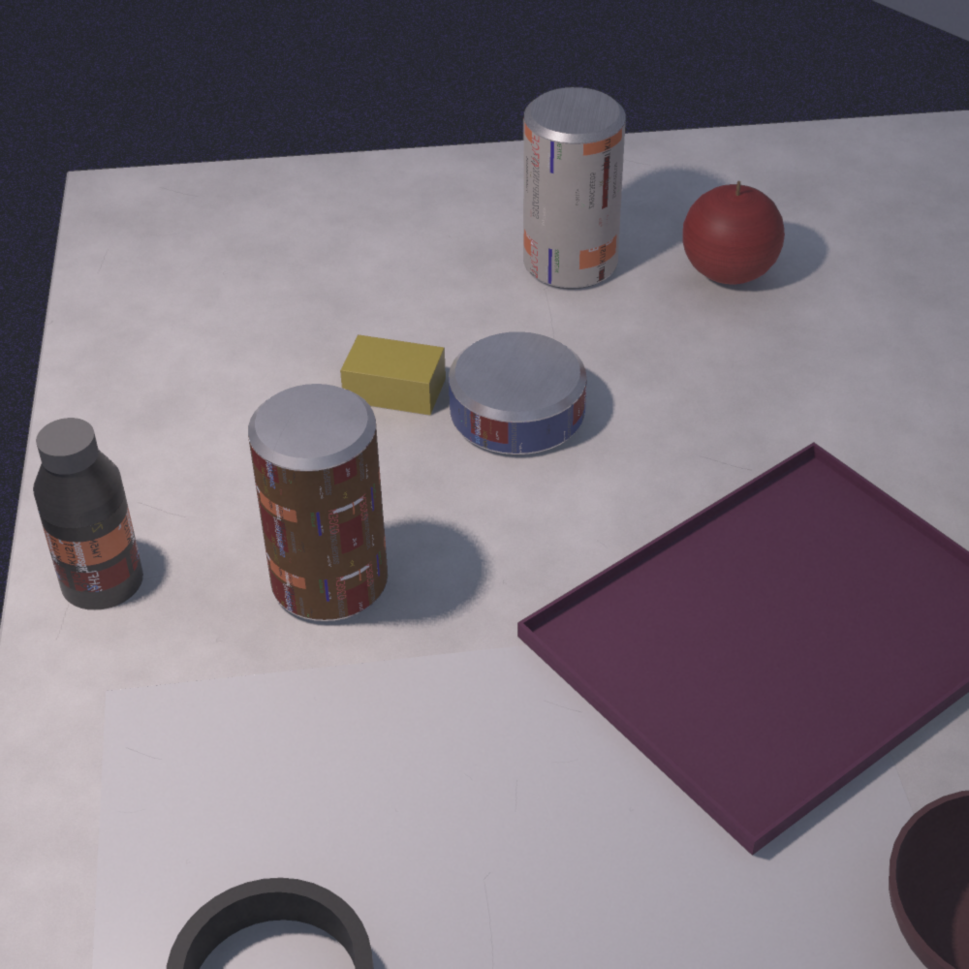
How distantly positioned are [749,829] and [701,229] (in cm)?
44.6

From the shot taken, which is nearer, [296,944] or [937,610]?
[296,944]

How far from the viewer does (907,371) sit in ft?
3.420

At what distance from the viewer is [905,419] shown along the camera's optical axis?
1009mm

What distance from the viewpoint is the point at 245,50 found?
3214mm

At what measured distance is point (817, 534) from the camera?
0.933 meters

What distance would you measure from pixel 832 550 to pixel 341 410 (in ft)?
0.972

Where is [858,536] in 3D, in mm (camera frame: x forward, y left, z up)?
(931, -215, -30)

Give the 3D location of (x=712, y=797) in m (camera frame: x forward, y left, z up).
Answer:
(0.801, -0.113, -0.155)

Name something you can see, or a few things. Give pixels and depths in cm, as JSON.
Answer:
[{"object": "can", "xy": [320, 500], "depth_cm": 82.5}, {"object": "block", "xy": [394, 373], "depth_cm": 100.6}]

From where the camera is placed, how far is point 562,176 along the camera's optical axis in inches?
41.15

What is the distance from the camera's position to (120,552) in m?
0.884

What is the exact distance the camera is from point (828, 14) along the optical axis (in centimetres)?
329.4

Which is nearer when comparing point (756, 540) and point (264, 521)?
point (264, 521)

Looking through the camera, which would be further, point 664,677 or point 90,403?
point 90,403

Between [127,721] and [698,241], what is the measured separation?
0.496 m

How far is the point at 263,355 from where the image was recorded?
1063 millimetres

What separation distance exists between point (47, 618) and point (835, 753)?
432 millimetres
